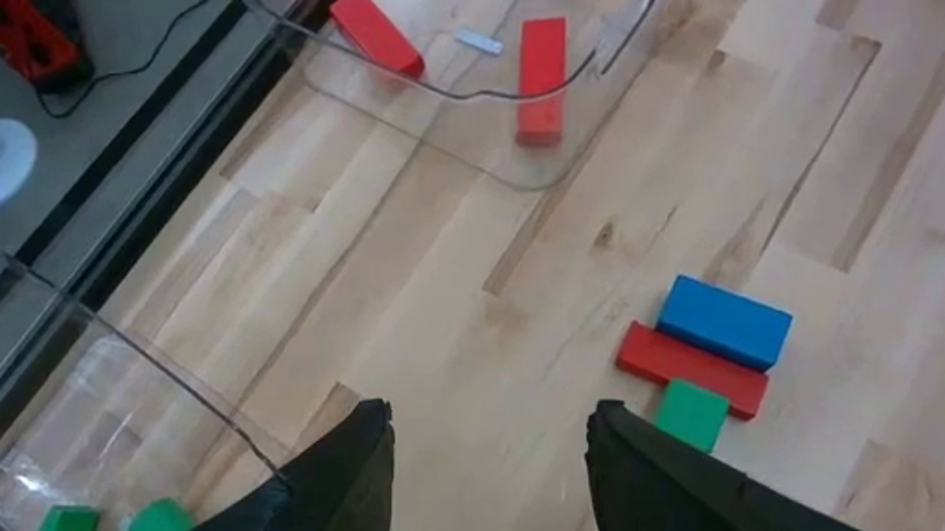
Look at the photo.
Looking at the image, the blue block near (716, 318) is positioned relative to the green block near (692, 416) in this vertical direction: up.
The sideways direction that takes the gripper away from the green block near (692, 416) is left.
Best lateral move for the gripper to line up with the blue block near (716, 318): right.
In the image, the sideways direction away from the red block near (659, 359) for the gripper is left.
